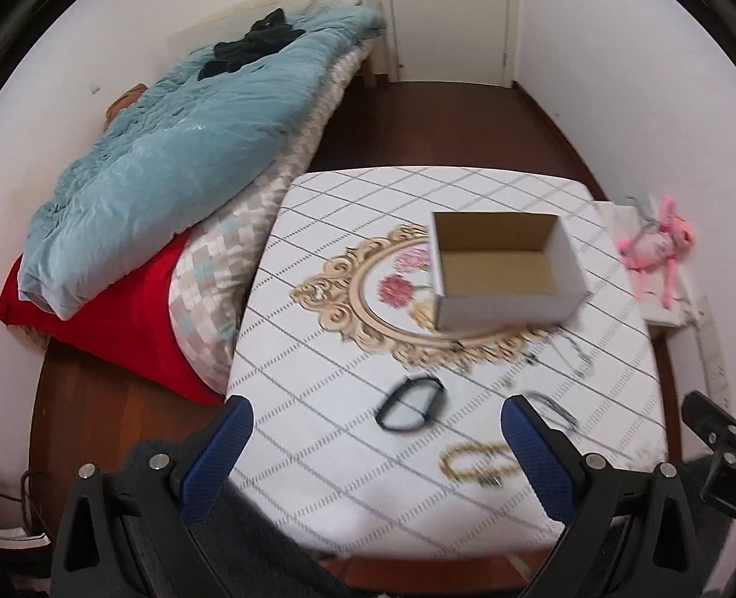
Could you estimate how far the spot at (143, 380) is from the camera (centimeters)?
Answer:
82 centimeters.
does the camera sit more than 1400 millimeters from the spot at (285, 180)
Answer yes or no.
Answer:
No.
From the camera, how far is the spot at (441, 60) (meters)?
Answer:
1.60 meters.
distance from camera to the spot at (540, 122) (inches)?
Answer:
55 inches.
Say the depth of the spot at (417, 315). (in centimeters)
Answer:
35 centimeters.
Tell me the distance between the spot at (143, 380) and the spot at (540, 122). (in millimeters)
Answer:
2376 millimeters.
